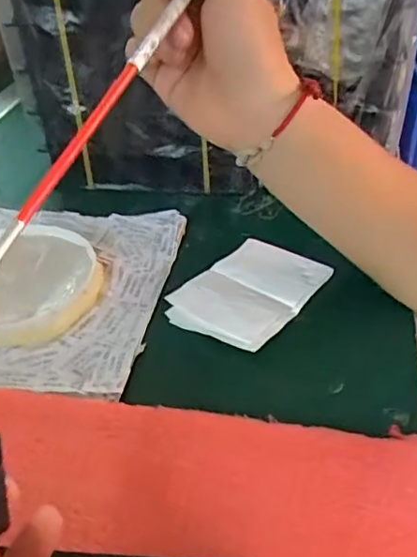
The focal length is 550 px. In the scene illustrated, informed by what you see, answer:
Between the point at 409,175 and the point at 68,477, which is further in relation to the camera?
the point at 409,175

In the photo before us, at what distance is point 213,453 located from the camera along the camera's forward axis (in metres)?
0.27

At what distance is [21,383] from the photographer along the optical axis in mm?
317

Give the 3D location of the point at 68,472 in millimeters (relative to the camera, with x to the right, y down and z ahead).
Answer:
(-68, 94, 256)

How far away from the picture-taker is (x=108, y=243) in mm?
433

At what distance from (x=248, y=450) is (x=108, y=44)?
32.3 cm

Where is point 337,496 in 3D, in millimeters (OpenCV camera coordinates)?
(59, 100, 247)

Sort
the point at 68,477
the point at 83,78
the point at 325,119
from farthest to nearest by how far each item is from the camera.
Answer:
the point at 83,78 > the point at 325,119 > the point at 68,477

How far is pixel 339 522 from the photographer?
0.779 ft

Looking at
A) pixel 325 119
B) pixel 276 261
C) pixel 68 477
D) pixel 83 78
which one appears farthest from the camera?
pixel 83 78

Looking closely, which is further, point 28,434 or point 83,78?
point 83,78

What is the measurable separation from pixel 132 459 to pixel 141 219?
0.760 ft

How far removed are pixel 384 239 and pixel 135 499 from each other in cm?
22.1

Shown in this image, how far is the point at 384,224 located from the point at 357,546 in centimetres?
19.8

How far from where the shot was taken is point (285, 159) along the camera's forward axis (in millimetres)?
337

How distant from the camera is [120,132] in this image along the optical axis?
468mm

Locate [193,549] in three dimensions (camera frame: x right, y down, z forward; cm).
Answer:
(-0.6, 11.7, 22.8)

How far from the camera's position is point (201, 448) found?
0.27 metres

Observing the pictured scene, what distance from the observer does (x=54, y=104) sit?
0.48 metres

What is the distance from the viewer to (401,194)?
35.4cm

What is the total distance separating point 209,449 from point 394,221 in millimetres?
186

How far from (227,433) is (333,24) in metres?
0.29

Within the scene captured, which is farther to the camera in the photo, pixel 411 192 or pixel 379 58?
pixel 379 58
